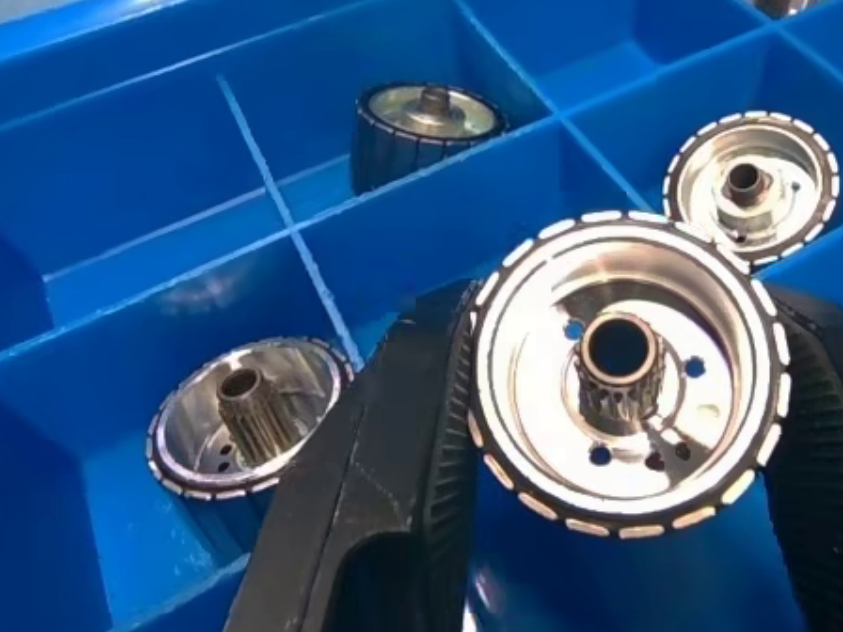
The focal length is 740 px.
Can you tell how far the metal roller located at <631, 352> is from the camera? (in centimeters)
8.4 cm
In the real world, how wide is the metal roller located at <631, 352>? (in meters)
0.034 m
